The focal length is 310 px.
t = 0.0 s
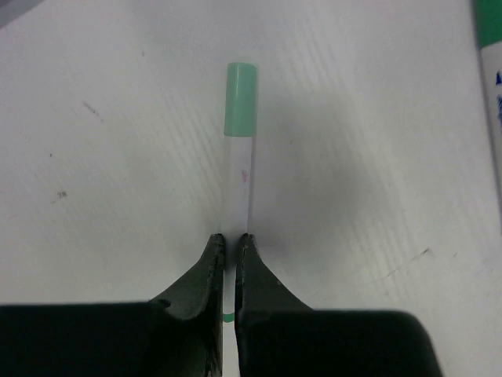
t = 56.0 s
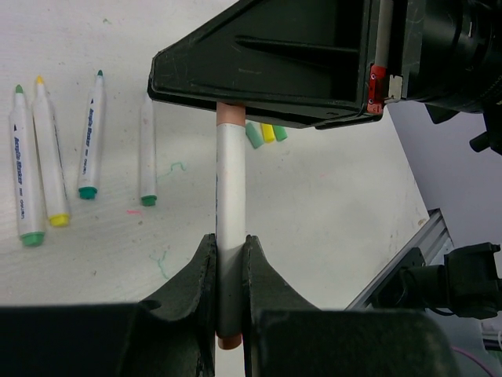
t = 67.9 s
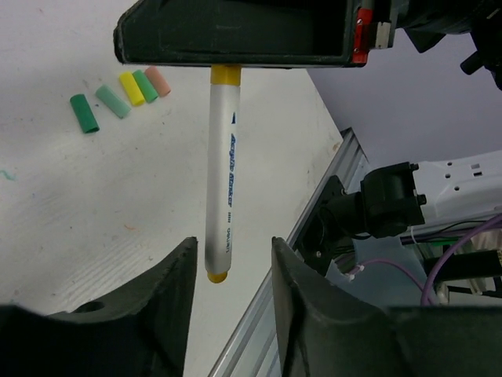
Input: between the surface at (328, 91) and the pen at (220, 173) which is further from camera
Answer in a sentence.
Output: I'd go with the surface at (328, 91).
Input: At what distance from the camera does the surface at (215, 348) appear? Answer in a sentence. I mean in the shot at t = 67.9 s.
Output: That's 287 millimetres.
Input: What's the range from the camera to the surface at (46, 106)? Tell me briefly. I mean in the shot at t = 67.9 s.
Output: Somewhere near 234 millimetres.
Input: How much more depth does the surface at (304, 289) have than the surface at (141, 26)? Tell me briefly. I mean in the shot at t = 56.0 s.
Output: Around 53 millimetres deeper.
